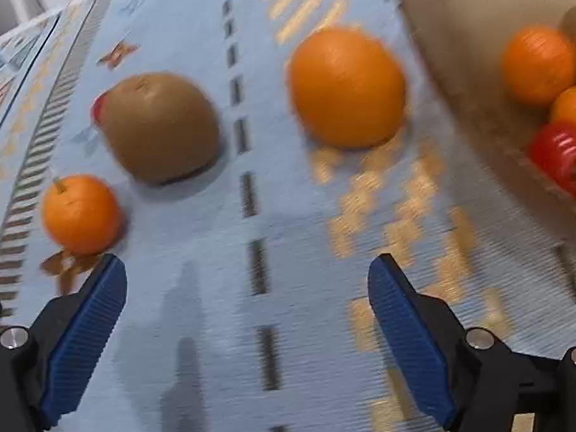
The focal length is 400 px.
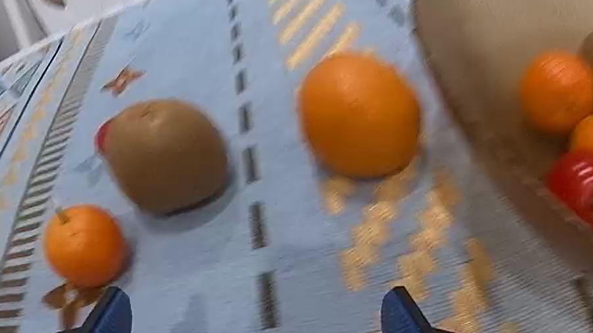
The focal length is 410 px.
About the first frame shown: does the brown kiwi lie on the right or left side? Left
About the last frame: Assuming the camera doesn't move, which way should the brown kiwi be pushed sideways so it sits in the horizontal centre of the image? Right
